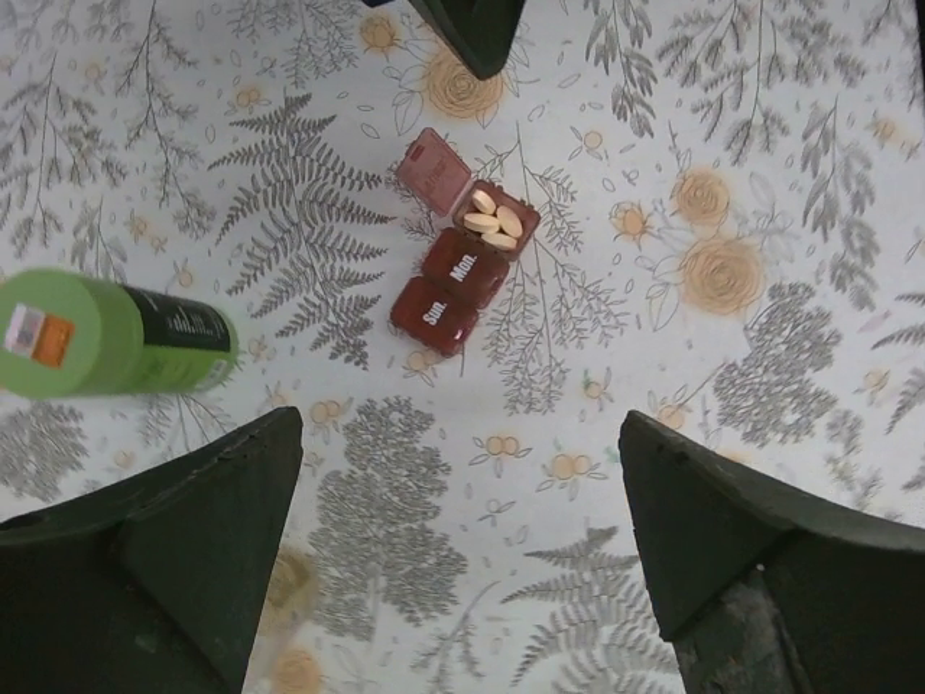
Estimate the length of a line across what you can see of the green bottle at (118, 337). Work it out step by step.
Real span ≈ 4.3 cm
Edges: (118, 285), (118, 392)
Apparent span = 392 − 285 = 107 px
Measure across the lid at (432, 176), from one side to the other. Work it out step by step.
Real span ≈ 2.7 cm
Edges: (416, 194), (454, 152)
Apparent span = √((454 − 416)² + (194 − 152)²) = 57 px
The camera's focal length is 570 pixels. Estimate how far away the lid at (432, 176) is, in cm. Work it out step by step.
Depth = focal length × real span / apparent span = 570 × 2.7 / 57 = 27.0 cm
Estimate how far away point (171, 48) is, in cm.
32.1
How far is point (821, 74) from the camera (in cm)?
29.0
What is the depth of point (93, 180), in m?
0.322
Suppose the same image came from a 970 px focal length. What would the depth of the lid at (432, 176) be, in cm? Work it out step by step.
Depth = focal length × real span / apparent span = 970 × 2.7 / 57 = 45.9 cm
